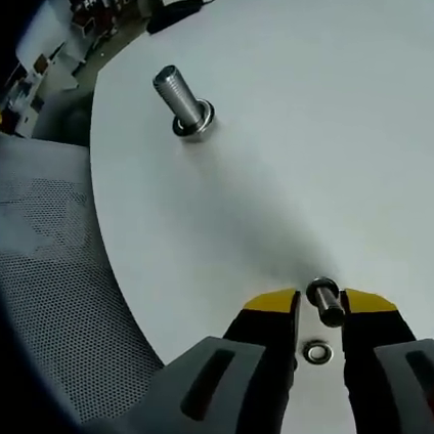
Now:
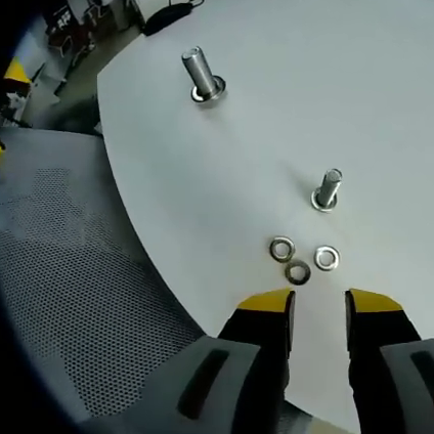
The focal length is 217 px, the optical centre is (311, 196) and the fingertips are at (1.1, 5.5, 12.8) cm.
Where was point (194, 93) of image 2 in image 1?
[178, 123]
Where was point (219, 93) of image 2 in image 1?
[206, 123]
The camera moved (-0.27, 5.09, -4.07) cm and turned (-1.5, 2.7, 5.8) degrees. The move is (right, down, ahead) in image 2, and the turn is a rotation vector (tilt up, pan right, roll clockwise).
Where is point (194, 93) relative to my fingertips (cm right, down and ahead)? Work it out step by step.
In image 1: (178, 123)
Lens distortion: large, but it mostly cancels out here
Corrected for the turn = (178, 123) rotated by (1.5, -2.7, -5.8) degrees = (155, 129)
Disparity in x = 155 - 194 = -39 px
Pixels from centre = 155 - 311 = -156 px
Depth = (focal length * move right - pixels from centre * move ahead) / disparity = (217 * (-0.27) - (-156) * (-4.07)) / (-39) = (-58.59 - 634.92) / (-39) = -693.51 / (-39) = 17.8 cm
Right of the camera: about -11.7 cm
Down from the camera: about -10.4 cm
From the fingertips = (right, down, depth) - fingertips = (-11.7, -10.4, 17.8) - (1.1, 5.5, 12.8) = (-12.8, -15.9, 5.0) cm
Between the fingers? no
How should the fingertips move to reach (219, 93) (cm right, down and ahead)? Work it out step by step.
In image 1: (206, 123)
Lens distortion: too large to triangulate
Estimated depth: about 18.0 cm
Right of the camera: about -8.9 cm
Down from the camera: about -10.0 cm
From the fingertips = (right, down, depth) - fingertips = (-8.9, -10.0, 18.0) - (1.1, 5.5, 12.8) = (-10.0, -15.5, 5.2) cm
Between the fingers? no
